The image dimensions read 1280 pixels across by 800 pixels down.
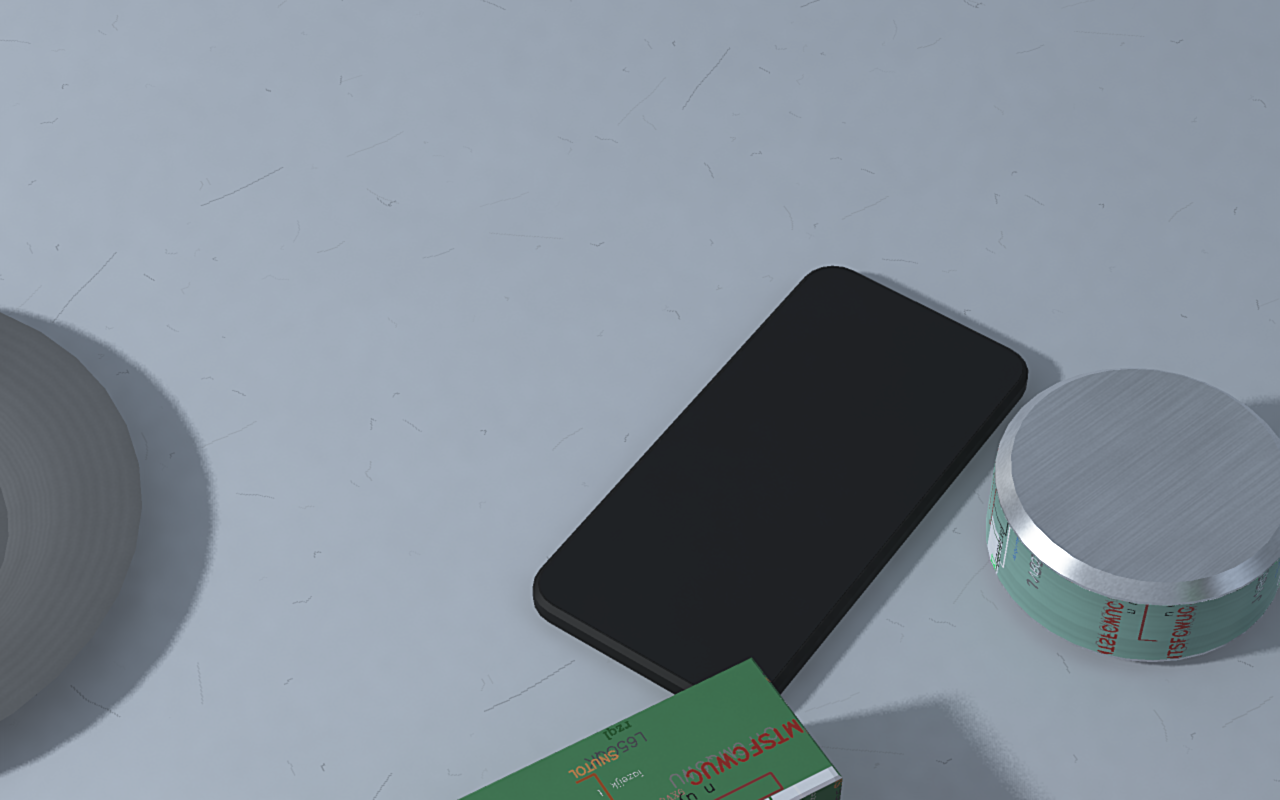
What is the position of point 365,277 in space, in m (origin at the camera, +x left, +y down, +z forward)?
(0.085, -0.038, 0.934)

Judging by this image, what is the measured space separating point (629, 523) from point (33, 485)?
6.77 inches

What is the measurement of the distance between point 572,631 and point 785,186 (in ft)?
0.625

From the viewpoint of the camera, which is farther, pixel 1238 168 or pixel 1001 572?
pixel 1238 168

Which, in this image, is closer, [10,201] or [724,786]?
[724,786]

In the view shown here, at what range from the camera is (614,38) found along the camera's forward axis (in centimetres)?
100.6

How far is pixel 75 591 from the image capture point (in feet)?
2.749

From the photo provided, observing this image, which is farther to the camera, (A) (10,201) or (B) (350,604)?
(A) (10,201)

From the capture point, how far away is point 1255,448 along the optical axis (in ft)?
2.780

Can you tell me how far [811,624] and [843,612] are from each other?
1.3cm

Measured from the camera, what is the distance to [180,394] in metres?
0.902

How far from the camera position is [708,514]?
86.4cm

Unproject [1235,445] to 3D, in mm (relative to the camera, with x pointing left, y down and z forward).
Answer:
(-167, 13, 848)

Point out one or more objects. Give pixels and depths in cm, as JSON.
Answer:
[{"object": "can", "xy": [1137, 514], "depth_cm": 83.1}]

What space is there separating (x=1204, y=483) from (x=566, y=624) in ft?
0.596

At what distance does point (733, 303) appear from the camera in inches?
36.56

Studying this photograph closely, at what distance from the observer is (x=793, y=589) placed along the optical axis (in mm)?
847

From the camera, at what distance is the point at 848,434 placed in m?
0.884
